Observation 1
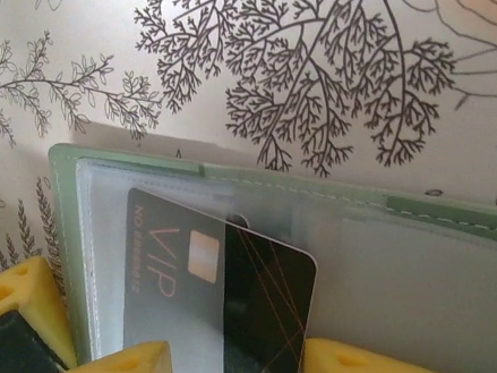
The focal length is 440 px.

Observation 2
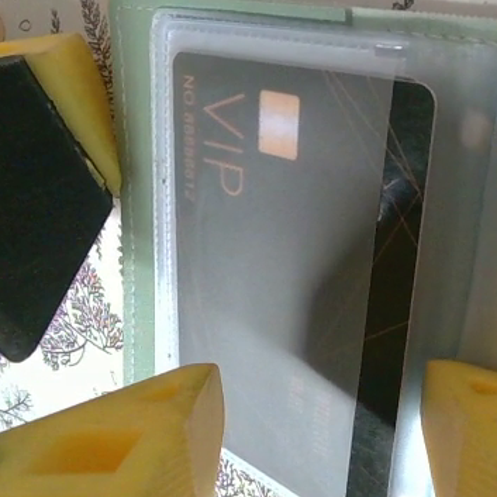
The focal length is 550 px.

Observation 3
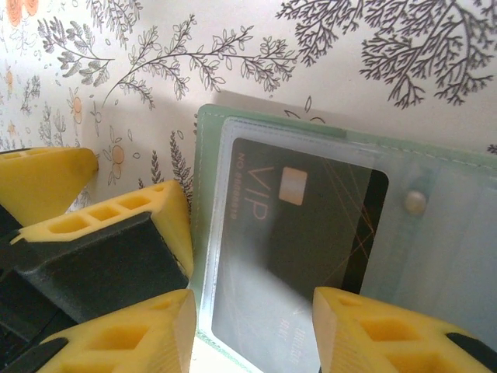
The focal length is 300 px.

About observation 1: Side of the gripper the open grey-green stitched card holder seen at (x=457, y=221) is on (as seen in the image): right
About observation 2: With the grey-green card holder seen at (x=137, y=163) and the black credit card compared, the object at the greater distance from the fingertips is the grey-green card holder.
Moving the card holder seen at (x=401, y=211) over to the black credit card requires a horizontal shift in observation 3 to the left.
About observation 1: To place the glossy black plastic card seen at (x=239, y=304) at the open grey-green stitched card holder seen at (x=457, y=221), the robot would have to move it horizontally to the right in the image.
